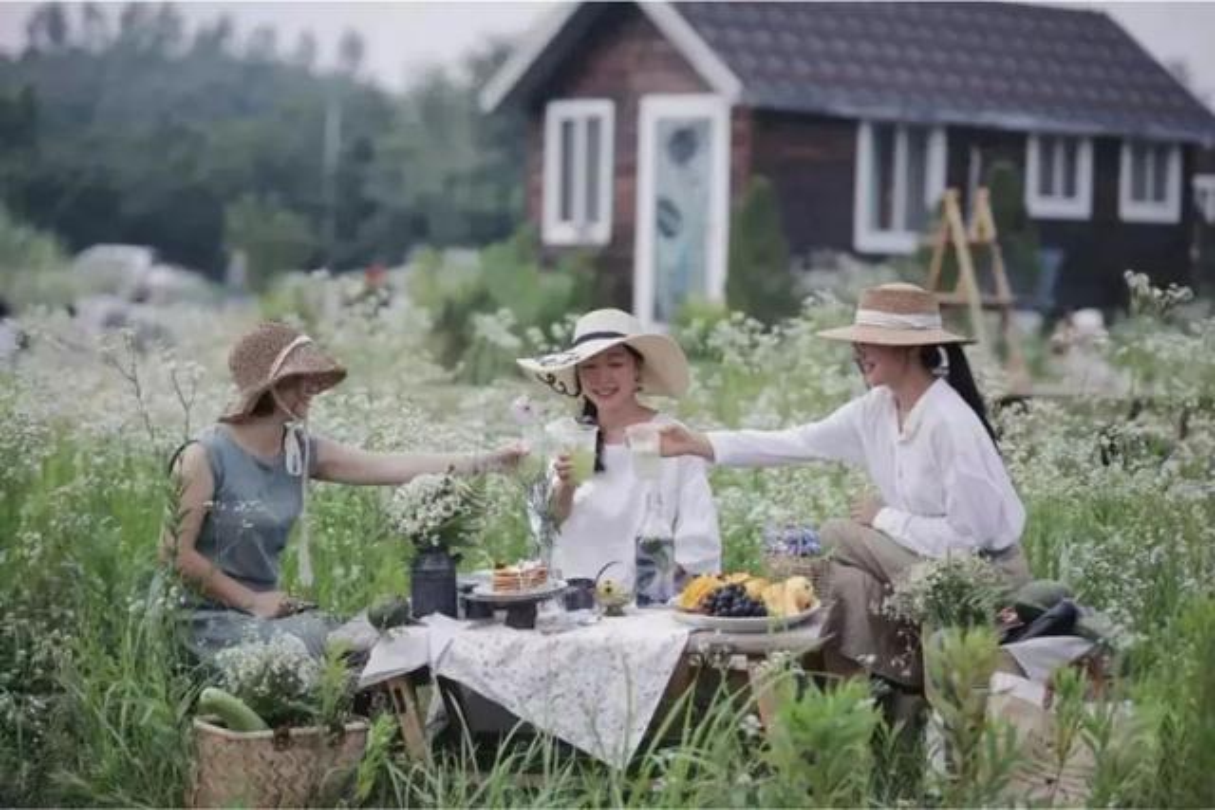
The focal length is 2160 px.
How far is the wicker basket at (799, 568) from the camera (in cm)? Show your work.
Edge pixels: (766, 557), (825, 584)
Real size ≈ 17.0 cm
Size in pixels = √((825 - 766)² + (584 - 557)²) = 65 px
Depth = focal length × real size / size in pixels = 2160 × 17.0 / 65 = 564.9 cm
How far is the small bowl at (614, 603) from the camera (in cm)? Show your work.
Edge pixels: (596, 602), (629, 602)
Real size ≈ 8.2 cm
Size in pixels = 629 - 596 = 33 px
Depth = focal length × real size / size in pixels = 2160 × 8.2 / 33 = 536.7 cm
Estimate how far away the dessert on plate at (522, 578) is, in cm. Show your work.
Edge pixels: (490, 582), (547, 570)
Real size ≈ 14.0 cm
Size in pixels = √((547 - 490)² + (582 - 570)²) = 58 px
Depth = focal length × real size / size in pixels = 2160 × 14.0 / 58 = 521.4 cm
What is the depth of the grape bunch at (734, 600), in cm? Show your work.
Edge pixels: (700, 608), (766, 608)
Real size ≈ 15.6 cm
Size in pixels = 766 - 700 = 66 px
Depth = focal length × real size / size in pixels = 2160 × 15.6 / 66 = 510.5 cm
